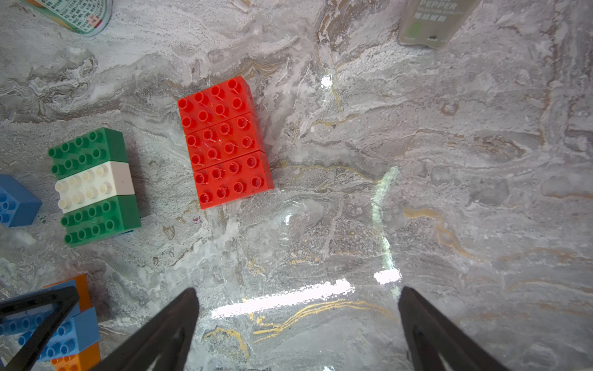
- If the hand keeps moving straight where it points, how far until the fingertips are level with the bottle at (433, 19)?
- 5.2 inches
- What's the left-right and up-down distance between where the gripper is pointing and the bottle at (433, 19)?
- Right by 4.1 inches and up by 4.7 inches
